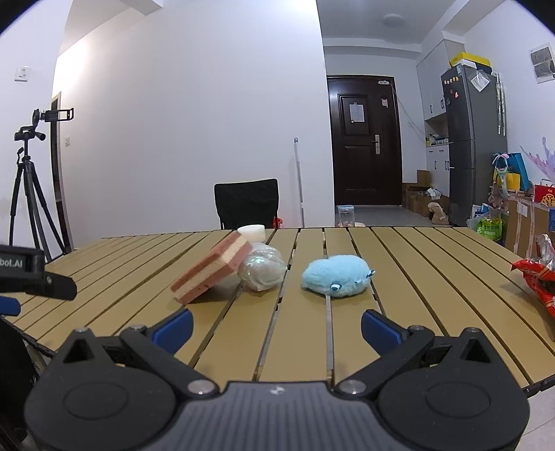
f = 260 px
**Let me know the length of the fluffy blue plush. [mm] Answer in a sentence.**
The length of the fluffy blue plush is about 87 millimeters.

